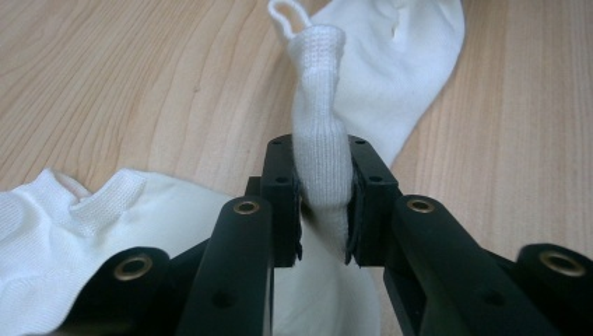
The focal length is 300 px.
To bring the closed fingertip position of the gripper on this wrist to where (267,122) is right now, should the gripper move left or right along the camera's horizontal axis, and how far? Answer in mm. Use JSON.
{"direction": "left", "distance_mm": 24}

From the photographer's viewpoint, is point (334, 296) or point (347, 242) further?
point (334, 296)

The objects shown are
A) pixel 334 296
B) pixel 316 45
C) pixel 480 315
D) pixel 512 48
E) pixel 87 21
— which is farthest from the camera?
pixel 87 21

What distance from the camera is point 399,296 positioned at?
0.238 ft

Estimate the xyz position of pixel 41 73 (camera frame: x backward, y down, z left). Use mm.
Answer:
(-178, -56, 151)

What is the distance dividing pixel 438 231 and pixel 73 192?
15.5cm

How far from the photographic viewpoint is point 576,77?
15.1cm

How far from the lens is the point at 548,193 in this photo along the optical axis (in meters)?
0.127

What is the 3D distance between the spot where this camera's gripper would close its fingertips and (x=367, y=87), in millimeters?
45

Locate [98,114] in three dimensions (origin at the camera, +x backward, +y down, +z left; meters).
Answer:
(-0.162, -0.029, 0.106)

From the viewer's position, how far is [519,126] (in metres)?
0.141

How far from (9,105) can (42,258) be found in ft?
0.326

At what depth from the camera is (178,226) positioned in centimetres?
13.1

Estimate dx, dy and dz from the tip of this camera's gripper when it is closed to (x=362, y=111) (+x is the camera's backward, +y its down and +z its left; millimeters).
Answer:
(-19, -26, -19)

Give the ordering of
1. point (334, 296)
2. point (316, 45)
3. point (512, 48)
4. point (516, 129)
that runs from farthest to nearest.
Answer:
point (512, 48) → point (516, 129) → point (334, 296) → point (316, 45)

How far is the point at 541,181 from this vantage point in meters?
0.130

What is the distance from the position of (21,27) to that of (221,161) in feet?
0.579

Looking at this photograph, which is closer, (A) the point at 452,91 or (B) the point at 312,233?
(B) the point at 312,233

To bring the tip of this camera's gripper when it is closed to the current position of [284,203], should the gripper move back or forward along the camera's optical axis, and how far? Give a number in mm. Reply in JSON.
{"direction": "back", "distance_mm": 29}

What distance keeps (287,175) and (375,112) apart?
2.51 inches

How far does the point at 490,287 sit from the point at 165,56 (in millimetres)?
187

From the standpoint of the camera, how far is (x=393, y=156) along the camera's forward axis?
13.4 centimetres

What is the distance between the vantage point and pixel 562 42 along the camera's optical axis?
0.161m

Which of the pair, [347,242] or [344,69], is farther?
[344,69]

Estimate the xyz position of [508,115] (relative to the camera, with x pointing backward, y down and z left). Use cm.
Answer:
(-14.4, -2.5, -10.1)

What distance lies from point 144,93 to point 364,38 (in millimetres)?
119

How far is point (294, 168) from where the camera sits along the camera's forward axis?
0.092 meters
